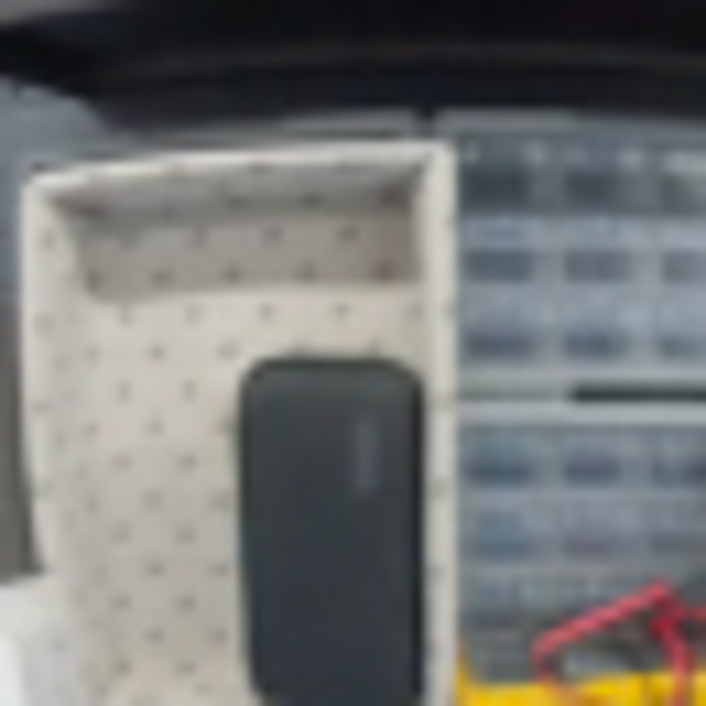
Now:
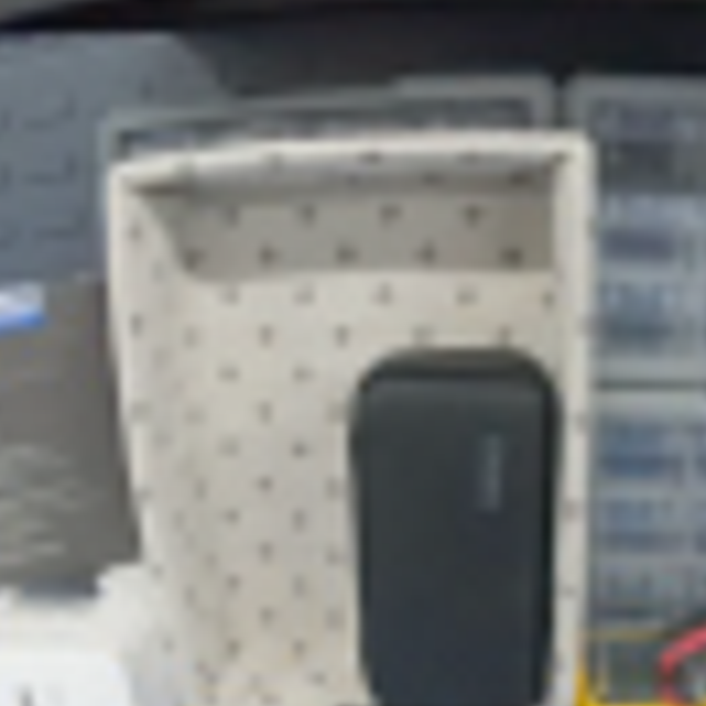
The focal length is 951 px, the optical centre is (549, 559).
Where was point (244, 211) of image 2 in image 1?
[142, 235]
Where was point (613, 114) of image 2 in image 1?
[473, 145]
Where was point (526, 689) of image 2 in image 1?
[406, 685]
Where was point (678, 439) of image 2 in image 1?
[541, 445]
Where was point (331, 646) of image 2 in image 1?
[215, 660]
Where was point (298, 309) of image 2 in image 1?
[188, 328]
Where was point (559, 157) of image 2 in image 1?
[423, 162]
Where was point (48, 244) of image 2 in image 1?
out of view
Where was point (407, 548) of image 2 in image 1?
[286, 535]
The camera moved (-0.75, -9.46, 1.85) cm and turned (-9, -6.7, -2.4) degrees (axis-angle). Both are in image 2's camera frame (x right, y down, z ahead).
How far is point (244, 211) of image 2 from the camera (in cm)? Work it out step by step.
Same point in image 1: (142, 235)
Lens distortion: too large to triangulate
Depth ≈ 50.0 cm
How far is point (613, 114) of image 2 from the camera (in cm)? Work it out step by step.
Same point in image 1: (473, 145)
Lens distortion: too large to triangulate
Depth ≈ 48.6 cm
